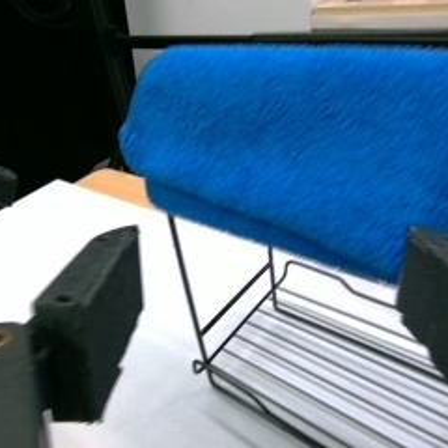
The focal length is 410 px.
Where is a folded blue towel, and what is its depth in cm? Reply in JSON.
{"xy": [323, 140], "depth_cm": 14.4}
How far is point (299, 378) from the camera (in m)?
0.35
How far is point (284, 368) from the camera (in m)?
0.36
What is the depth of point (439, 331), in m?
0.08
